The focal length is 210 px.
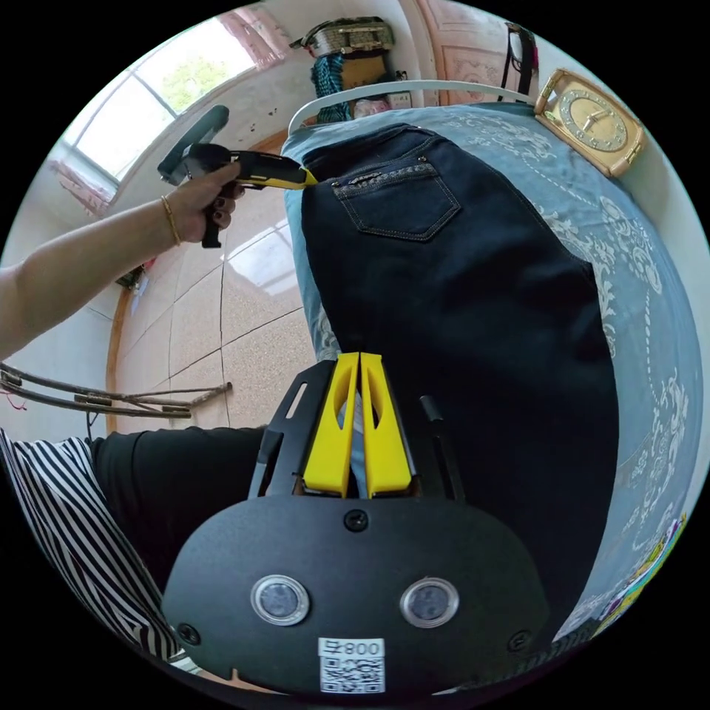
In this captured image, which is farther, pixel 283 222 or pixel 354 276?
pixel 283 222

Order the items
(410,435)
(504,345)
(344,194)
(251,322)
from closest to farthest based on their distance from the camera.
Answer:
(410,435)
(504,345)
(344,194)
(251,322)

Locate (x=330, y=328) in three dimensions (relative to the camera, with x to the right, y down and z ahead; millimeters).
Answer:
(-29, -34, 212)

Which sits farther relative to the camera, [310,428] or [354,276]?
[354,276]

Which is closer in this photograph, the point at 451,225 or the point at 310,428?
the point at 310,428

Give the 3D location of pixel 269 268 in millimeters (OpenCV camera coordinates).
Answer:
(-461, -476, 961)

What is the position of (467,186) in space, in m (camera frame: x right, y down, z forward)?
(0.146, -0.235, 0.200)

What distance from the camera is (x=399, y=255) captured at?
204mm

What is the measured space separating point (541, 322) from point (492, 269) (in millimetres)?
74

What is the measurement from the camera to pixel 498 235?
18.3 centimetres

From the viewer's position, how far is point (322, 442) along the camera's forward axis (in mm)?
71

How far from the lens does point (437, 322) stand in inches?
7.27

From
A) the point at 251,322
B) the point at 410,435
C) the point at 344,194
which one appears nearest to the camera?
the point at 410,435

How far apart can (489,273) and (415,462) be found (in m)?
0.207

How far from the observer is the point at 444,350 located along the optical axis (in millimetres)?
179

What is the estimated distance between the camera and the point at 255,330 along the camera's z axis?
89.1cm

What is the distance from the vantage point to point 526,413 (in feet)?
0.497

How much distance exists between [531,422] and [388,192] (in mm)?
315

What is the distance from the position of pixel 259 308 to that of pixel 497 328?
983 mm

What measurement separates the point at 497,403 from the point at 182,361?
1.495 m

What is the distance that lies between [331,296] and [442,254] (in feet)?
0.418

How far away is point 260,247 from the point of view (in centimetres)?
103.2

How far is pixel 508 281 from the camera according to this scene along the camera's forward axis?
0.174 meters
